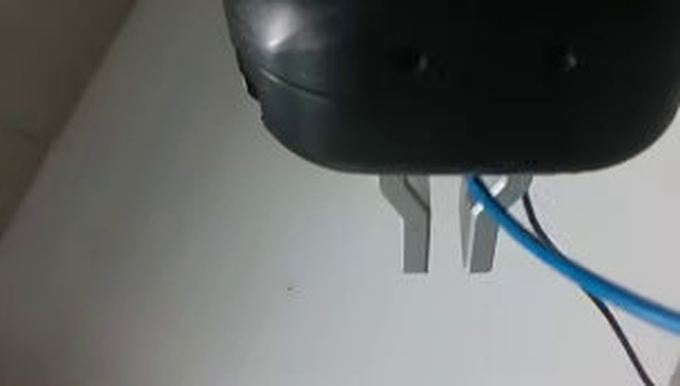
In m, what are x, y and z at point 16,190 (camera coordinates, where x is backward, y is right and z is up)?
(-2.164, -0.981, 0.003)

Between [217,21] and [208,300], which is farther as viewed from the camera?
[217,21]

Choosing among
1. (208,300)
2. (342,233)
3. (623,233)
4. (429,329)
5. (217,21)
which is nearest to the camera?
(623,233)

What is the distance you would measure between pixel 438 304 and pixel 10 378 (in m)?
1.21

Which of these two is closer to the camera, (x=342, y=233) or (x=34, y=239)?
(x=342, y=233)

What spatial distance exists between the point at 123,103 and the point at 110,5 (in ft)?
1.26

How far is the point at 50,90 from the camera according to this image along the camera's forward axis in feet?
7.19

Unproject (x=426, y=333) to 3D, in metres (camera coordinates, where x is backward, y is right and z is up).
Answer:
(-1.181, 0.154, -0.249)

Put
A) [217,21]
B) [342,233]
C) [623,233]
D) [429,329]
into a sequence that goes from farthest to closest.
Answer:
1. [217,21]
2. [342,233]
3. [429,329]
4. [623,233]

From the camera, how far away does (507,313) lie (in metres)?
1.11

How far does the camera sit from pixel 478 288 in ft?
3.81

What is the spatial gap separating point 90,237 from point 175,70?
53.3 centimetres

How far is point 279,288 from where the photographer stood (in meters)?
1.43

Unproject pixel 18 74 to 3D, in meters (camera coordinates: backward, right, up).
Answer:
(-2.117, -0.943, 0.345)

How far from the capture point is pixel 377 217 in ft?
4.47

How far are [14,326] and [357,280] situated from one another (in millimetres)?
1084

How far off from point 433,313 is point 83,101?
1517 millimetres

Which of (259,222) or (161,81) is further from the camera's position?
(161,81)

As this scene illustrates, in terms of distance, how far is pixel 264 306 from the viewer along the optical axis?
4.683 feet

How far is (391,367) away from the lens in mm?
1191

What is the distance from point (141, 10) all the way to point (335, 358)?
149.9 centimetres

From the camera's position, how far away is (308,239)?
1.44 metres

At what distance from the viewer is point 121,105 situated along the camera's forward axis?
2105 millimetres
